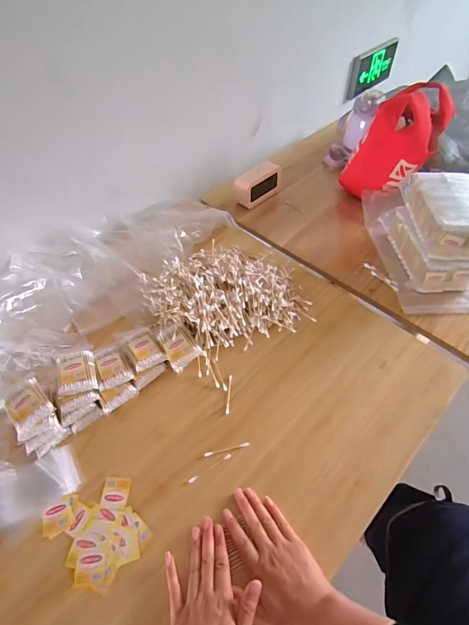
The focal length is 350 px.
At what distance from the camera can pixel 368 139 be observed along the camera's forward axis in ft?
2.947

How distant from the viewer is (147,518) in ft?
1.681

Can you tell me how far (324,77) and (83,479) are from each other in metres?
1.728

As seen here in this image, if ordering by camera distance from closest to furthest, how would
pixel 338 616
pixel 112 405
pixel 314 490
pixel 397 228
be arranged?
pixel 338 616
pixel 314 490
pixel 112 405
pixel 397 228

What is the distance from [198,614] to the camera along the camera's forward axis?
0.417 meters

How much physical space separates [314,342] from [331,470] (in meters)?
0.232

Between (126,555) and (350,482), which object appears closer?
(126,555)

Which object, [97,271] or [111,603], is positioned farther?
[97,271]

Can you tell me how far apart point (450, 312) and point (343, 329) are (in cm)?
22.3

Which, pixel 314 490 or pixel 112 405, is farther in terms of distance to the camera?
pixel 112 405

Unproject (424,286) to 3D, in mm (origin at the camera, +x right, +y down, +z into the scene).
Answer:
(410, -55, 761)

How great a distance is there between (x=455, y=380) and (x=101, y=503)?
2.046 ft

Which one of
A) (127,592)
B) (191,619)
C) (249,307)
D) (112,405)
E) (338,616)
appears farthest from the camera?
(249,307)

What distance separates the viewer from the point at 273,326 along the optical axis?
704 millimetres

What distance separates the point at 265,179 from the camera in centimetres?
94.2

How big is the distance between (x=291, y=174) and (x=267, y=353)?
2.092ft

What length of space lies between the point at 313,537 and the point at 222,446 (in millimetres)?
180

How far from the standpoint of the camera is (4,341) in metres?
0.645

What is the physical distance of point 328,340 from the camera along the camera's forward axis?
2.249ft

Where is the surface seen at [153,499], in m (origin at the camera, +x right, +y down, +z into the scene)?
(-0.121, 0.279, 0.526)

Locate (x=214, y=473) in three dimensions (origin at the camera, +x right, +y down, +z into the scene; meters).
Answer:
(-0.030, 0.248, 0.543)

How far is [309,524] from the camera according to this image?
0.509m

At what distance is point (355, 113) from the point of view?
1050mm
